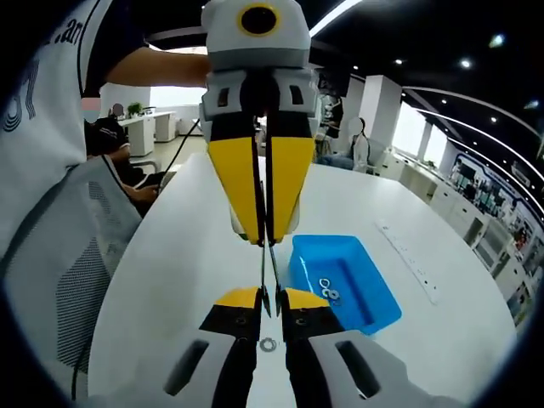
Prompt: Can you see whether the blue container at (353, 254) or the surface at (320, 72) is farther from the camera? Reply in plain English.
Response: Probably the surface at (320, 72).

Prompt: Which is farther from the spot the photo was taken from, the surface at (231, 296) or the surface at (158, 105)? Reply in plain English.
Response: The surface at (158, 105), by depth.

Prompt: Is the surface at (206, 311) or the surface at (161, 335) the nearer one? Reply in plain English.
Response: It looks like the surface at (161, 335) is nearer.

Prompt: What's the distance from my viewpoint to the surface at (219, 152)? No need to be exact. Reply in plain English.
Response: I'd estimate 76 millimeters.

Prompt: Tell me the distance from the camera to the surface at (318, 72). No need to be exact. Reply in plain English.
Response: 1543 millimeters from the camera.

